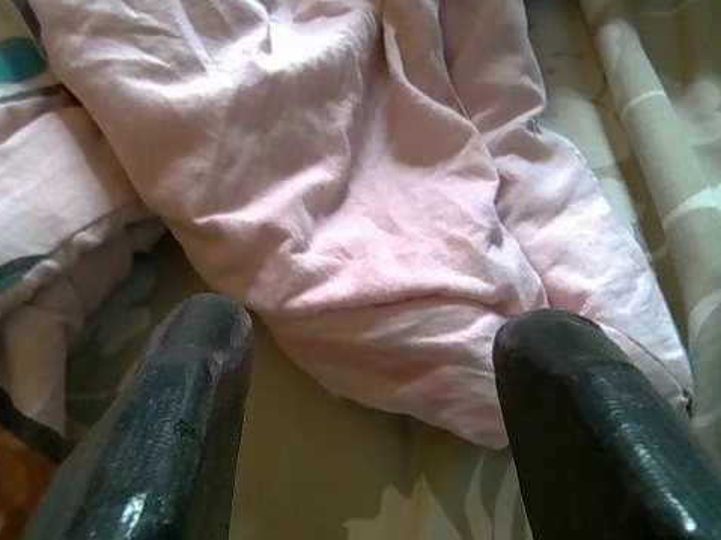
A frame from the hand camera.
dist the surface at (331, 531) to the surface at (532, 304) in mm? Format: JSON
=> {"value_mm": 126}
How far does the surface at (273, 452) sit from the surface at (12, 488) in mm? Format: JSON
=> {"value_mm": 98}
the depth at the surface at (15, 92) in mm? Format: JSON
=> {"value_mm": 232}
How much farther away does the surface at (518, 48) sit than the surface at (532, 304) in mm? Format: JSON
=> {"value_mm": 47}
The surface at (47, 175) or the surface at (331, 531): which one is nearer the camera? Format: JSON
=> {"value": "surface at (47, 175)"}
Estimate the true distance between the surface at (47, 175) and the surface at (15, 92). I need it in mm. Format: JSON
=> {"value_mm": 42}
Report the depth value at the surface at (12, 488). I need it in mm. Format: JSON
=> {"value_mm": 217}
